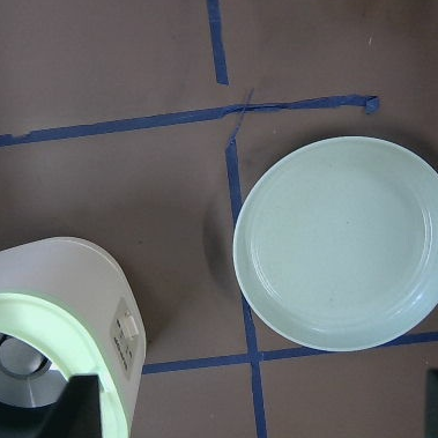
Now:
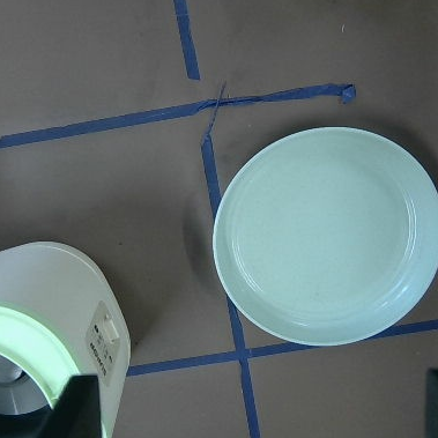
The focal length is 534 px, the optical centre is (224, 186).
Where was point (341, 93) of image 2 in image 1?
[365, 103]
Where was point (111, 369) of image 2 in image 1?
[131, 364]
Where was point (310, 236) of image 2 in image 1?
[328, 242]
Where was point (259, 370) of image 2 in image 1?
[270, 373]
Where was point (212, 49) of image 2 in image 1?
[241, 55]
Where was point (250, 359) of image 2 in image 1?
[261, 362]
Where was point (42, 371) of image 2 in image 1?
[68, 362]
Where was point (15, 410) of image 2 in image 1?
[32, 403]
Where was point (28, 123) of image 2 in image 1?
[57, 119]
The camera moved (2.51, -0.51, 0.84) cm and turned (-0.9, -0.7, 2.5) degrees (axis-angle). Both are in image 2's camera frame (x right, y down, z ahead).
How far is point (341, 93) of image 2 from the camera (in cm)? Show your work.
Match in image 1: (365, 103)
Lens distortion: small
With the camera's turn undone = (365, 103) rotated by (0.9, 0.7, -2.5) degrees = (368, 88)
Shift in x = 368 - 341 = 27 px
Pixels from centre = 368 - 224 = 144 px
Depth = (focal length * move right - pixels from centre * move ahead) / shift = (534 * 2.51 - 144 * 0.84) / 27 = (1340.34 - 120.96) / 27 = 1219.38 / 27 = 45.2 cm
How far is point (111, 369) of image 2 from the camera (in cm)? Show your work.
Match in image 1: (131, 364)
Lens distortion: small
With the camera's turn undone = (131, 364) rotated by (0.9, 0.7, -2.5) degrees = (146, 358)
Shift in x = 146 - 111 = 35 px
Pixels from centre = 146 - 224 = -78 px
Depth = (focal length * move right - pixels from centre * move ahead) / shift = (534 * 2.51 - (-78) * 0.84) / 35 = (1340.34 - (-65.52)) / 35 = 1405.86 / 35 = 40.2 cm
